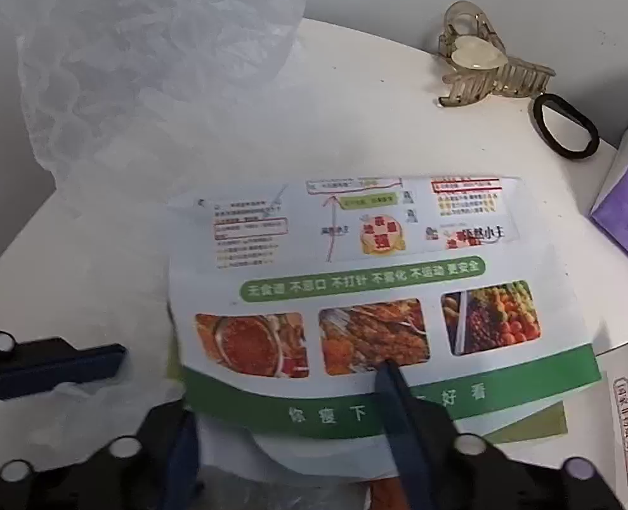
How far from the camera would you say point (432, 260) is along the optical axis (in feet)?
0.574

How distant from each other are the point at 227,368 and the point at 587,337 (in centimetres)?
16.4

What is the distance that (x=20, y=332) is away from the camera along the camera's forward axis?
158 millimetres

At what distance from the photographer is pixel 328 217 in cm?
18.9

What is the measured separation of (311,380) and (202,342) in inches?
1.94

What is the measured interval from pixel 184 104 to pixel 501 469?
23.7 cm

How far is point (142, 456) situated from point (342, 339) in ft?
0.330

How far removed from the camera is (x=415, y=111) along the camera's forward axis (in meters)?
0.226

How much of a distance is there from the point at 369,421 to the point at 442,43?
24.3 cm

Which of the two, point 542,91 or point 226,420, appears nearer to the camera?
point 226,420

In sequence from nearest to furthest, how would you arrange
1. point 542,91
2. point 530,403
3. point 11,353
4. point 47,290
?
point 11,353 < point 530,403 < point 47,290 < point 542,91

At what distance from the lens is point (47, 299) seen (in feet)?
0.551

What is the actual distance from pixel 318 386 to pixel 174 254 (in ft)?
0.308

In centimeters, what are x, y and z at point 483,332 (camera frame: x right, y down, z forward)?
(7.3, 3.2, 15.5)

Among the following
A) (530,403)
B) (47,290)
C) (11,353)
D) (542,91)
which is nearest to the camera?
(11,353)

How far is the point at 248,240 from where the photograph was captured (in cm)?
18.4

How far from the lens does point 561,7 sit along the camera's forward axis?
170 millimetres

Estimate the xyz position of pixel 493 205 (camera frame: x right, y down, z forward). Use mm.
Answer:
(94, -26, 188)

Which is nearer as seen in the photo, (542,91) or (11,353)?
(11,353)

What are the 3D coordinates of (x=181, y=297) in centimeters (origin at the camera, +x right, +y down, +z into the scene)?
(-6.0, 1.9, 16.9)

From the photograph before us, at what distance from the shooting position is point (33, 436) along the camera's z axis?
0.137m

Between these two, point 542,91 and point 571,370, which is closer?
point 571,370

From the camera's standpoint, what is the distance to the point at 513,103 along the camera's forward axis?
0.226 metres
